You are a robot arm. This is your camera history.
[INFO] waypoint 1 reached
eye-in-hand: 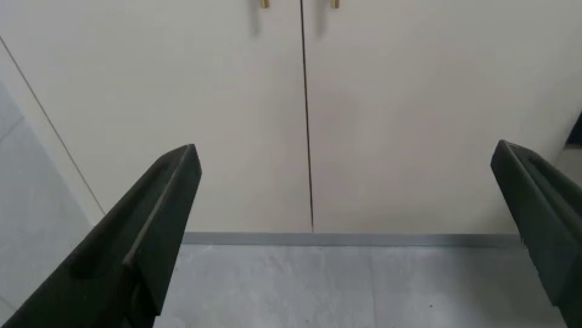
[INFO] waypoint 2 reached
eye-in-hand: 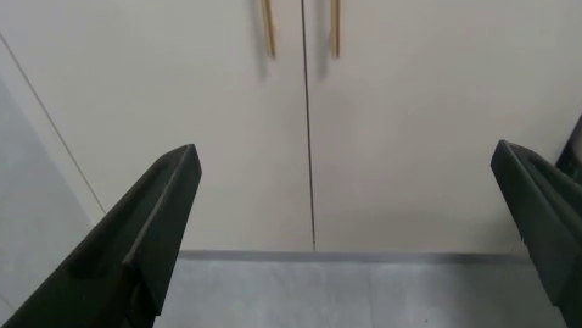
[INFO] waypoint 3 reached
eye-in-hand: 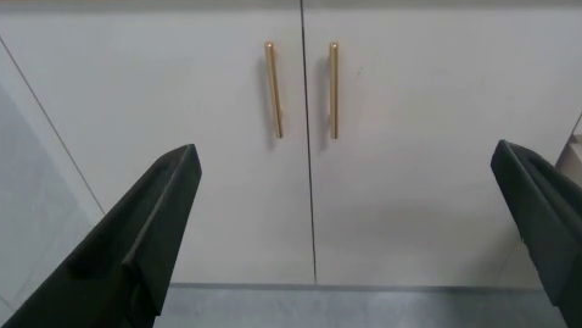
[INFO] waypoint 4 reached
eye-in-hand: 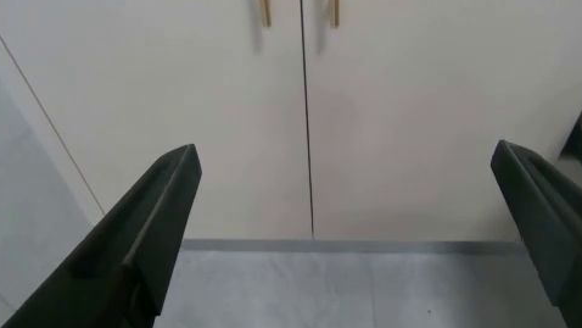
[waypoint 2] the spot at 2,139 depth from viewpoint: 23 in
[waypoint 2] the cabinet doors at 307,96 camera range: 22 in
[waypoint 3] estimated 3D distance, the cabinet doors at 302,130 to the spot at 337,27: 7 in
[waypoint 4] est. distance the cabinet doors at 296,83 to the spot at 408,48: 6 in
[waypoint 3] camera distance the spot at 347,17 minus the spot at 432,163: -6 in
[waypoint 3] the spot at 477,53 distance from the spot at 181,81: 16 in
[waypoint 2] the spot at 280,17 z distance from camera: 19 in
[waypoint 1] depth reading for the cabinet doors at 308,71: 21 in
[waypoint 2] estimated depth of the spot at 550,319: 30 in
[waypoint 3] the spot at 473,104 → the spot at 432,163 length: 5 in
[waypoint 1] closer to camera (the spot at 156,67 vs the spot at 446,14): the spot at 446,14
